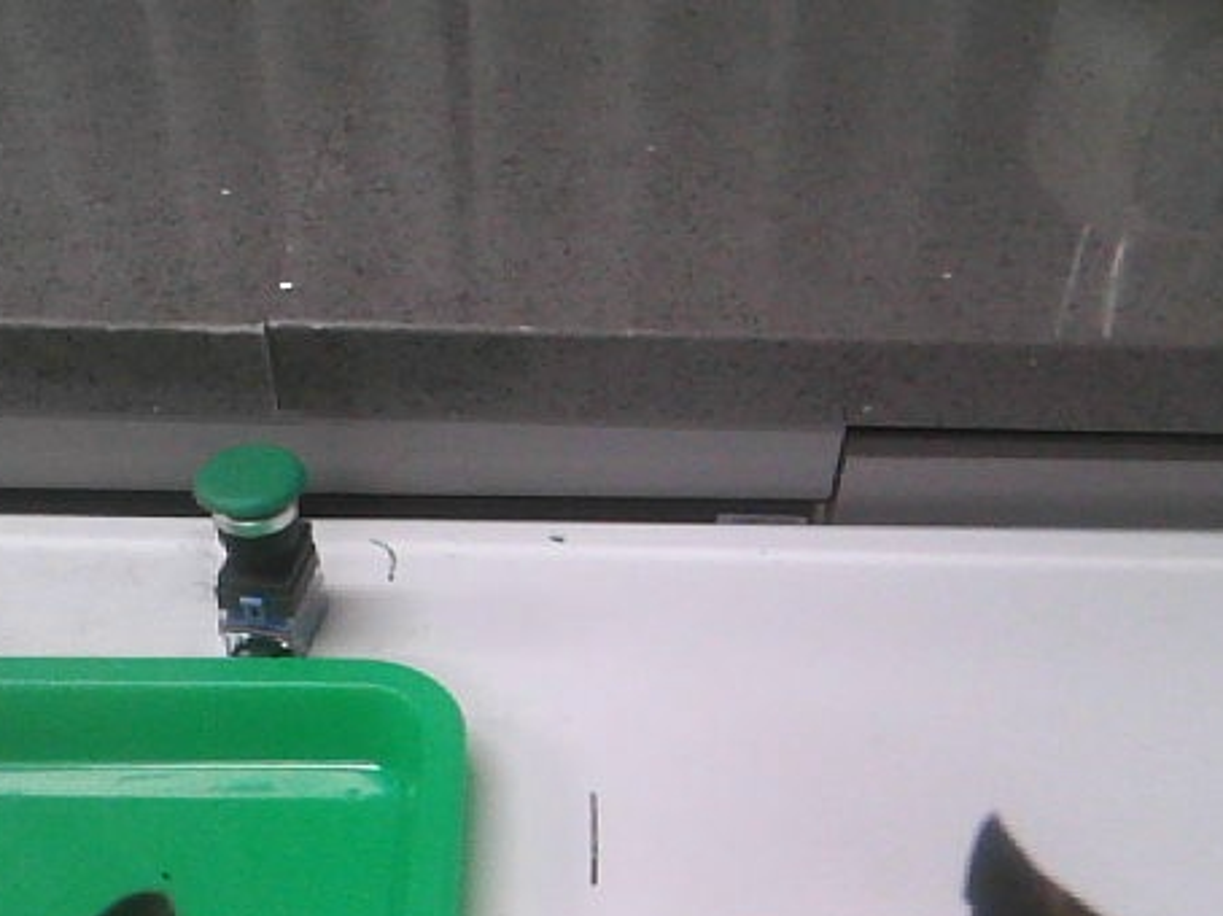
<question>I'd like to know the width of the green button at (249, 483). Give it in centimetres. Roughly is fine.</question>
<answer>About 4 cm</answer>
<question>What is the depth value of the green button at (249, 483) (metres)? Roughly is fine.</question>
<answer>About 0.46 m</answer>
